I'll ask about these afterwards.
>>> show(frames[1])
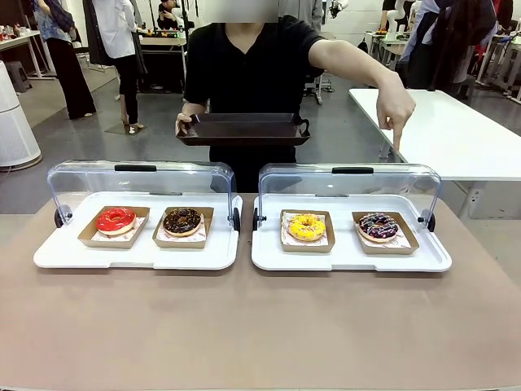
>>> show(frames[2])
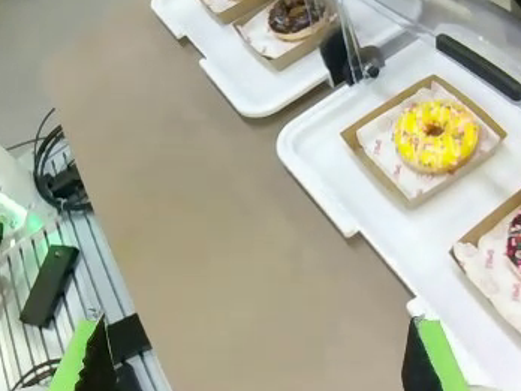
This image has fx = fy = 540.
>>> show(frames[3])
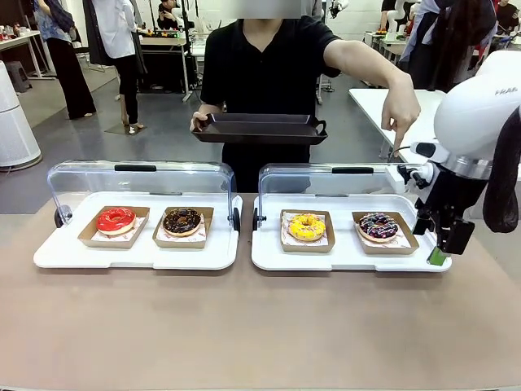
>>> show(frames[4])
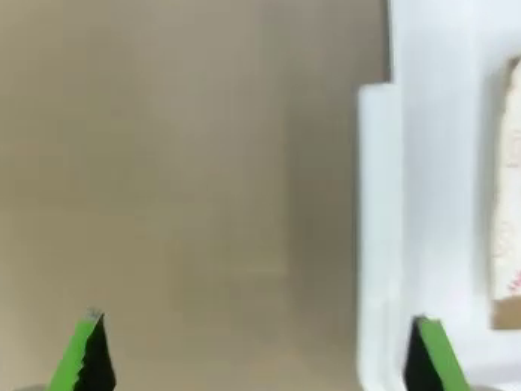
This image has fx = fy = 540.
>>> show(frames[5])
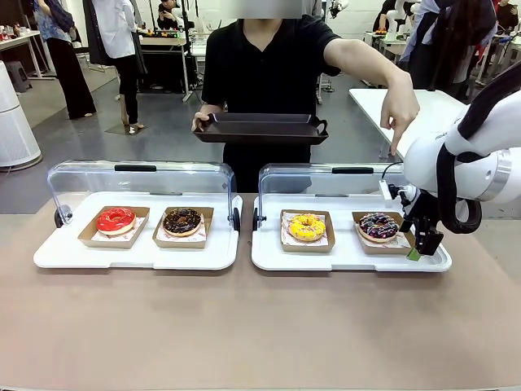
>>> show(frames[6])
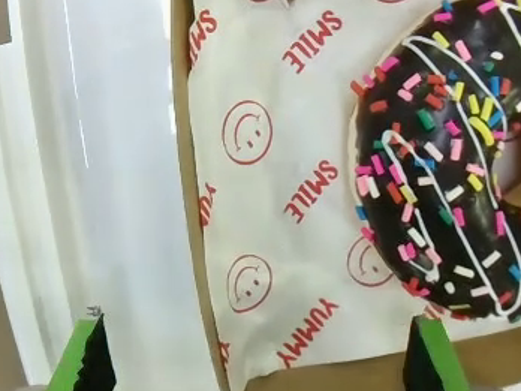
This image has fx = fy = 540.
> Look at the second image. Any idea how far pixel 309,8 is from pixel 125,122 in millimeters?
334 millimeters.
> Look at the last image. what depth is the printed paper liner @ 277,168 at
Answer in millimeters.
163 millimeters.
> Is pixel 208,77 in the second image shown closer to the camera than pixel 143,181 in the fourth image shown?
No.
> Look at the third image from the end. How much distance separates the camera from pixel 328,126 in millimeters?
256 millimeters.
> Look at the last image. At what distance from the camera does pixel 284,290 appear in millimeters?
172 millimeters.
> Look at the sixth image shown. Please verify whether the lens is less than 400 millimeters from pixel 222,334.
Yes.
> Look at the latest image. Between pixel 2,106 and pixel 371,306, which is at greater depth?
Pixel 371,306.
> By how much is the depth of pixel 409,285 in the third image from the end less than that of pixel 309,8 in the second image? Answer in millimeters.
517 millimeters.
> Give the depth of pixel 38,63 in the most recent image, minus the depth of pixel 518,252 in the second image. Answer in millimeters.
-325 millimeters.
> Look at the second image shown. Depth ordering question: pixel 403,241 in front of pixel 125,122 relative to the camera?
Yes.
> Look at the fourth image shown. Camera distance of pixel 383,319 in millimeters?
256 millimeters.
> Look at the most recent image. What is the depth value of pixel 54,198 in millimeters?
148 millimeters.
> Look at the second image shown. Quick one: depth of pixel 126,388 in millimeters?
719 millimeters.
